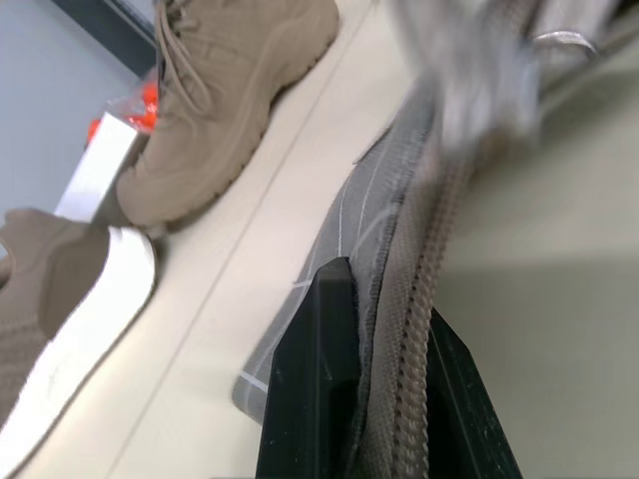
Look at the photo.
between pixel (251,109) and pixel (126,19) which is further from camera
Reply in plain English.
pixel (126,19)
distance from camera to pixel (114,337)? Reply in plain English.
Somewhere near 29.9 cm.
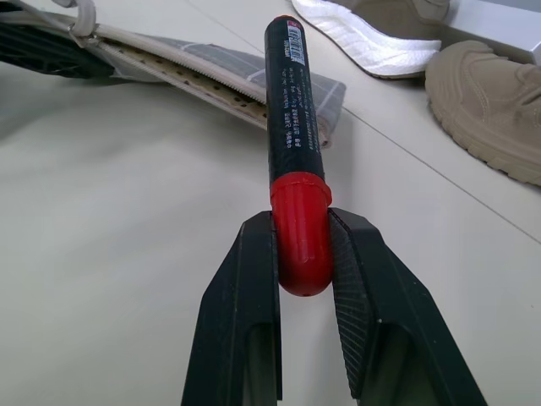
between pixel (339,311) and pixel (354,128) which is further from camera
Reply in plain English.
pixel (354,128)
distance from camera to pixel (278,76)? Reply in plain English.
Somewhere near 12.8 cm.
